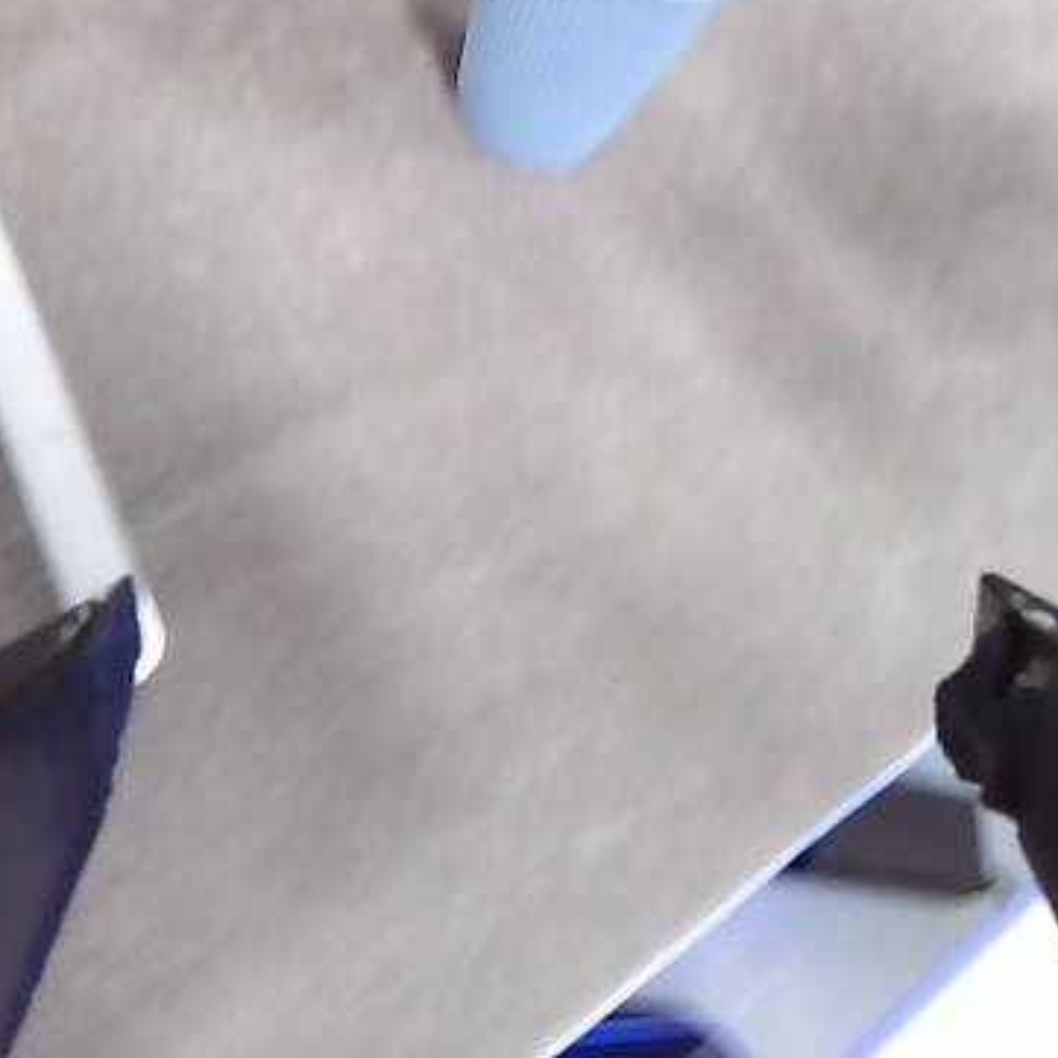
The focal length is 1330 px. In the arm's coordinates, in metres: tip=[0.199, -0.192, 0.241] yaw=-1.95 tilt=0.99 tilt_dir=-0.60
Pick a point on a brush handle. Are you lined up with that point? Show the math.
Brush handle: pixel (74, 517)
Going straight down, the gripper lands at: (247, 1005)
Offset right in the image ≈ -0.061 m
Offset up in the image ≈ 0.110 m
Image right, in the arm's axes = (cos(yaw), sin(yaw)) = (cos(-1.95), sin(-1.95)) = (-0.370, -0.929)
Image up, in the arm's axes = (-sin(yaw), cos(yaw)) = (0.929, -0.370)
Move = offset right · image right + offset up · image up = -0.061 · (-0.370, -0.929) + 0.110 · (0.929, -0.370) = (0.125, 0.016) m
Goal = tip + move = (0.199, -0.192) + (0.125, 0.016) = (0.324, -0.176) m
Distance to move = √(0.125² + 0.016²) = 0.126 m
Lined up (within 0.02 m)? 0.126 ≥ 0.02, so no
